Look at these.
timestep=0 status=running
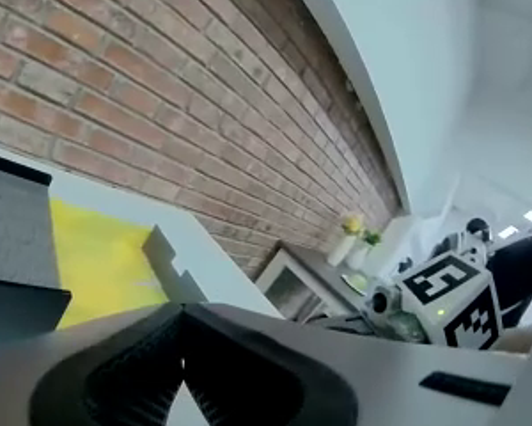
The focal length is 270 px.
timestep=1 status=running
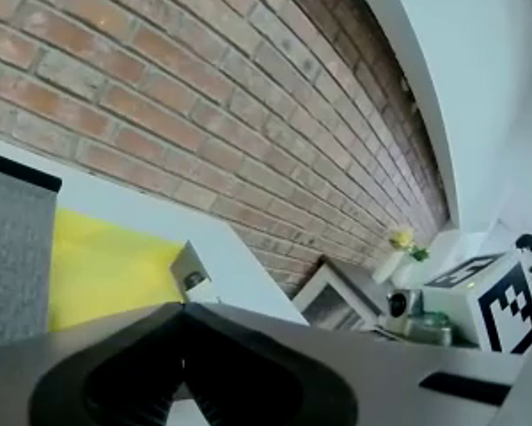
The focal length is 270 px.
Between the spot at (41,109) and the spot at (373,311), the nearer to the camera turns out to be the spot at (41,109).
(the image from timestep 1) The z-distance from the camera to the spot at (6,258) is one hundred twenty-six millimetres.
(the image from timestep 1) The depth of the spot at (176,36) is three hundred ninety-six millimetres.
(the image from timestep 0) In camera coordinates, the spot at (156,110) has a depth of five hundred thirty-seven millimetres.
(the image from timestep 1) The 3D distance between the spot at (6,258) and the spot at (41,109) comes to three hundred forty-one millimetres.
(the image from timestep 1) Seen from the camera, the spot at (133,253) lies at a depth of three hundred twenty millimetres.
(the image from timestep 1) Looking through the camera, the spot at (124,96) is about three hundred ninety-eight millimetres away.
